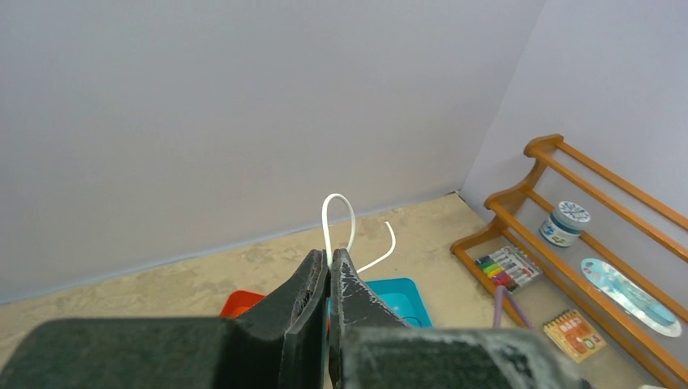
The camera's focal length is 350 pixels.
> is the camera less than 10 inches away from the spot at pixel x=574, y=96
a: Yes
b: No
b
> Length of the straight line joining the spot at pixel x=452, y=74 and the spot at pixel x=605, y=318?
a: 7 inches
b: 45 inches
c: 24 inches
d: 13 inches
c
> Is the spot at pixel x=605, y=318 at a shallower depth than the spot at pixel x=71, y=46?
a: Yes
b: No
b
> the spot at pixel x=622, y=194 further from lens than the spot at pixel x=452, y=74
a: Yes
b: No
b
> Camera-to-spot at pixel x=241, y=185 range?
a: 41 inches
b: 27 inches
b
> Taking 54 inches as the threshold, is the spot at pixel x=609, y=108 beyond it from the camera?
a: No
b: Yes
a
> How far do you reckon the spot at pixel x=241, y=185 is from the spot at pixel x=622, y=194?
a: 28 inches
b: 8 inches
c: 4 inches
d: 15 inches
a
